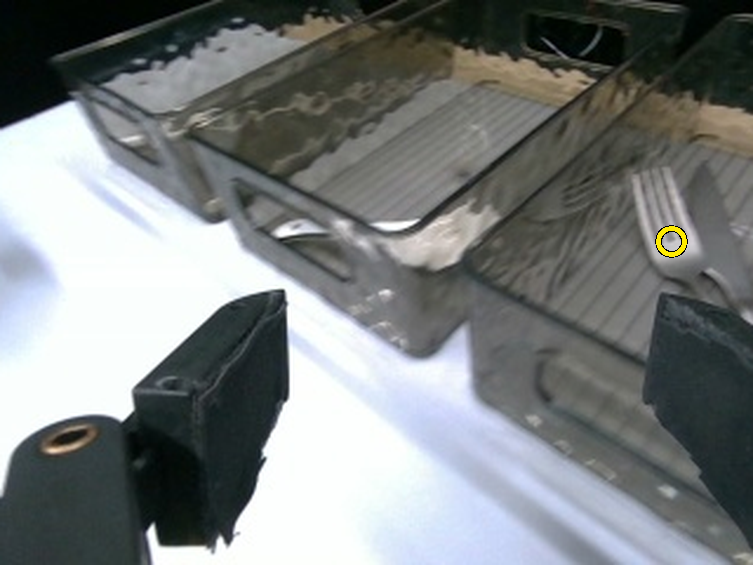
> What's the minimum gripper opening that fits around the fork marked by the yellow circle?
~2.5 centimetres
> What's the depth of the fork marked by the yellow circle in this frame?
~25.8 centimetres
